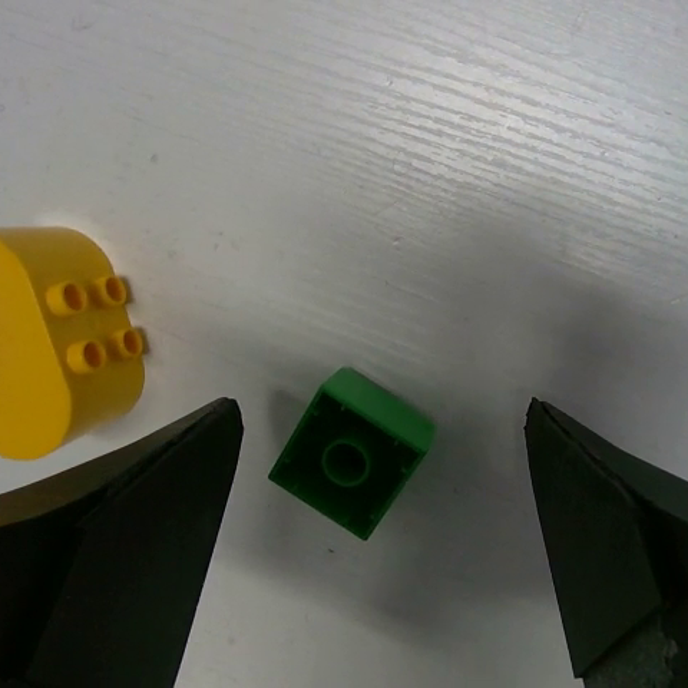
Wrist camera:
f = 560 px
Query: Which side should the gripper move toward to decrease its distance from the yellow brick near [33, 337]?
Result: left
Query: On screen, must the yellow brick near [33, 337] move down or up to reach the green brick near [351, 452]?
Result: down
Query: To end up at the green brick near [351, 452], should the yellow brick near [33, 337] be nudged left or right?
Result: right
